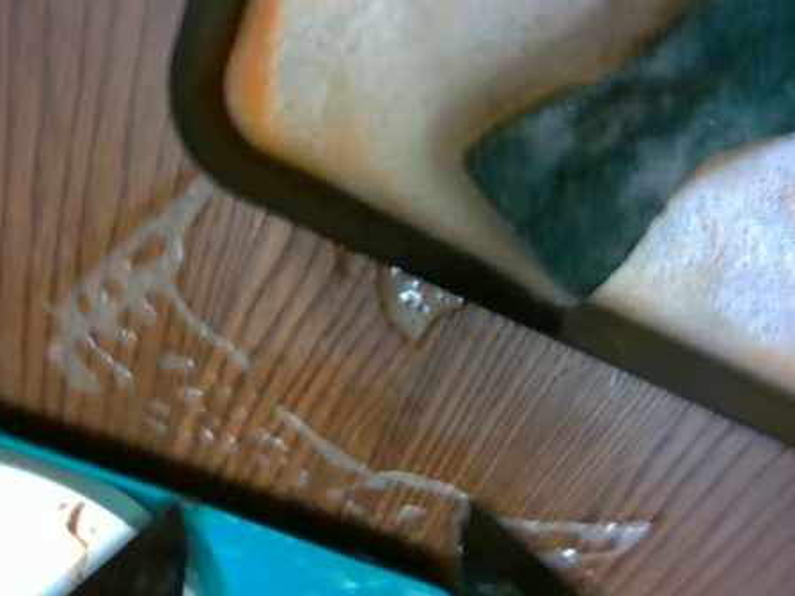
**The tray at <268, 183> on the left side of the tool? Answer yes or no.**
yes

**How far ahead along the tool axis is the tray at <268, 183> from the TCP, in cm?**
I'd say 9.4 centimeters.

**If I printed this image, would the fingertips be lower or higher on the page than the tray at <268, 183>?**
The fingertips are lower in the image.

